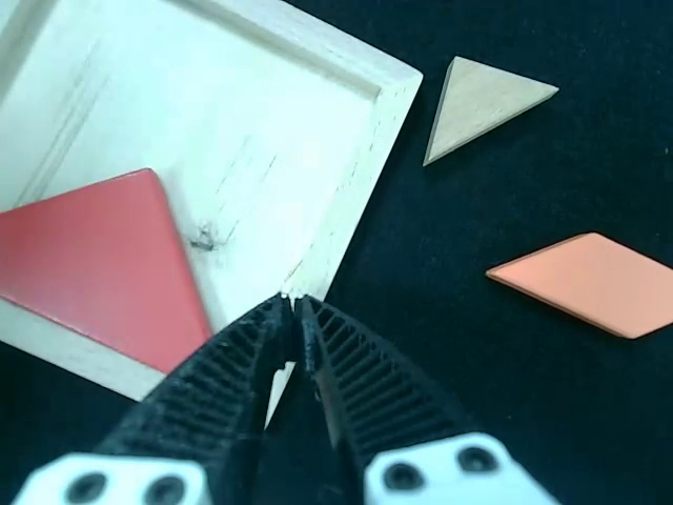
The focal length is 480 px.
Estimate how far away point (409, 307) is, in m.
0.152
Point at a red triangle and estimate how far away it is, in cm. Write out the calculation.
Position in the image: (95, 260)
Endpoints: (67, 192), (117, 351)
Apparent span = √((117 - 67)² + (351 - 192)²) = 167 px
Real span ≈ 5.0 cm
Distance from the camera = focal length × real span / apparent span = 480 × 5.0 / 167 = 14.4 cm
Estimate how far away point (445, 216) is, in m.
0.155
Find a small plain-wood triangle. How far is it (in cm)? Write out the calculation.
Position in the image: (482, 97)
Endpoints: (454, 60), (491, 128)
Apparent span = √((491 - 454)² + (128 - 60)²) = 77 px
Real span ≈ 2.5 cm
Distance from the camera = focal length × real span / apparent span = 480 × 2.5 / 77 = 15.6 cm
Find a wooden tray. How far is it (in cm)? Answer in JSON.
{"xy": [265, 116], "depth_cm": 15.3}
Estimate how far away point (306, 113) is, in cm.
15.4
